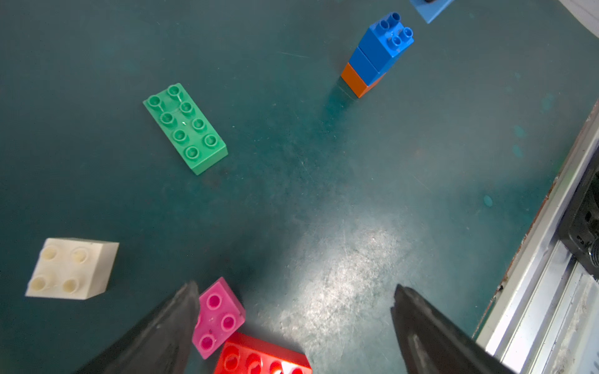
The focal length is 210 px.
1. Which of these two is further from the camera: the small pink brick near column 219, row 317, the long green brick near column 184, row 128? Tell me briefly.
The long green brick is the more distant one.
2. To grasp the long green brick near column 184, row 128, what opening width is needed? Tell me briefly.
I'd estimate 0.031 m.
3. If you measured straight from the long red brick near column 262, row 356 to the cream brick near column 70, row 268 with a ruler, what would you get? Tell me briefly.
Just about 0.130 m.
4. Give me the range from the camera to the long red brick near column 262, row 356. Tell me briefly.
0.139 m from the camera.
